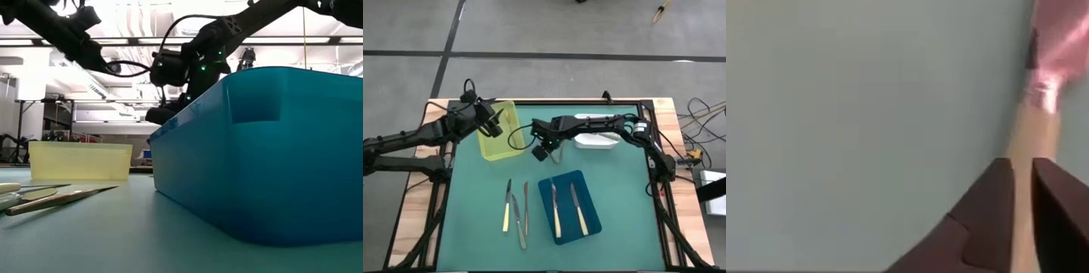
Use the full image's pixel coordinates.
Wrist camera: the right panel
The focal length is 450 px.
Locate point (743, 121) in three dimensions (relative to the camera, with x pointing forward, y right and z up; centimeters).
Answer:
(15.3, -5.1, 0.5)

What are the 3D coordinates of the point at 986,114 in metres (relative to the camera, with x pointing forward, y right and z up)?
(0.134, 0.024, 0.007)

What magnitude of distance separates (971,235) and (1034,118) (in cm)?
7.2

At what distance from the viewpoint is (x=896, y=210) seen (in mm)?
146

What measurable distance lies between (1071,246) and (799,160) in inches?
3.91

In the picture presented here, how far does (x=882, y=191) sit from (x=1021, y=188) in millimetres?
44

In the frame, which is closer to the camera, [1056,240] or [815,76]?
[1056,240]

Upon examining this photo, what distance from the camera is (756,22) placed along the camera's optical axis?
0.146 meters

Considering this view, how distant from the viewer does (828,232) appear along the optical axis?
0.501 feet

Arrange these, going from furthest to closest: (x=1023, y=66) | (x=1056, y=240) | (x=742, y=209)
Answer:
(x=742, y=209)
(x=1023, y=66)
(x=1056, y=240)

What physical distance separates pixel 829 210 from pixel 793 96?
0.038 m

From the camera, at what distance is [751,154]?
0.154m

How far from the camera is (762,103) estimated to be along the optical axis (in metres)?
0.151

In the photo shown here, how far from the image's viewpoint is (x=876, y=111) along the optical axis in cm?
14.2

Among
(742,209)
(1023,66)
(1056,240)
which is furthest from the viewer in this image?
(742,209)

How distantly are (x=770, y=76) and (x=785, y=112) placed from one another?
0.041 feet

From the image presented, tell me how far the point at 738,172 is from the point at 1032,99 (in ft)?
0.318

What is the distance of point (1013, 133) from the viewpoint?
133mm

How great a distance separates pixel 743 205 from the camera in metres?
0.158

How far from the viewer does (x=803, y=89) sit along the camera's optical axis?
146 mm

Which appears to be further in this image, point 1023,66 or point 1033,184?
point 1023,66

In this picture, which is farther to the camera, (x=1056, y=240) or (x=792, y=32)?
(x=792, y=32)

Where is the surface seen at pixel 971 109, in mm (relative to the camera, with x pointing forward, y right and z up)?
(135, 20, 8)
